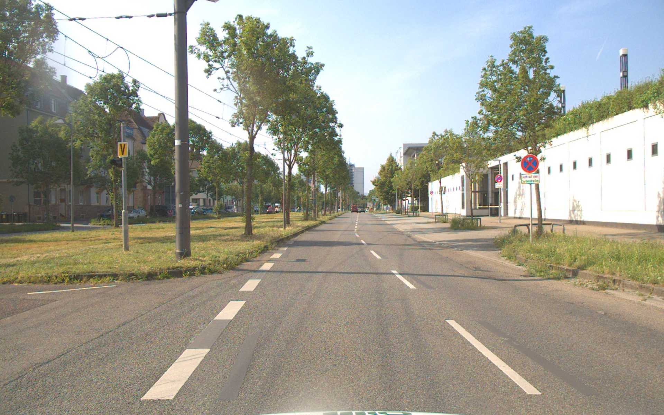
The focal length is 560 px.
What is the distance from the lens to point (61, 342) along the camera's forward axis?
641 centimetres

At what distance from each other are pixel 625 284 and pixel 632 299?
3.35ft

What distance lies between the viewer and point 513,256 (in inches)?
658

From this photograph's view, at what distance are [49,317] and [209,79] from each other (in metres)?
15.5

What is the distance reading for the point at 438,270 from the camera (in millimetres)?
14398

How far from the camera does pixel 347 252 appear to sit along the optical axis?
1966 cm

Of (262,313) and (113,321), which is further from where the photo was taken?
(262,313)

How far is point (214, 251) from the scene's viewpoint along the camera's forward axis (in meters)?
17.3

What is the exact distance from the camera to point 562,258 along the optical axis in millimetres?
14194

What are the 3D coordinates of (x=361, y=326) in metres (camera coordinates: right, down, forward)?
(0.32, 1.55, 7.40)

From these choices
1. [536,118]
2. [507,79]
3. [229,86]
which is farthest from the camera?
[507,79]

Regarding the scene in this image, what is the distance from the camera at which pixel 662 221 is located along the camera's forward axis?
2521 centimetres

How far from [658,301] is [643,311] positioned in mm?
1118

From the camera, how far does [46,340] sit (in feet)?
21.4

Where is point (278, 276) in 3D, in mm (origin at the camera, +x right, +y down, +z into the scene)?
(-1332, 1548, 12575)

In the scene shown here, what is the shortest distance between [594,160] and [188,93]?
26659mm

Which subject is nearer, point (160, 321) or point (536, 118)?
point (160, 321)

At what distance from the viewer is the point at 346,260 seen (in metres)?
16.5

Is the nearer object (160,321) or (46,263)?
(160,321)

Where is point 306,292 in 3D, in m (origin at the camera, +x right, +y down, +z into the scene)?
(-0.56, 1.56, 10.31)

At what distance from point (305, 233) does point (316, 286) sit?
2164cm

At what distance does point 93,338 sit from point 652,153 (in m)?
26.5

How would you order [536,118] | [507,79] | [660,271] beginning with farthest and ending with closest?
[507,79]
[536,118]
[660,271]
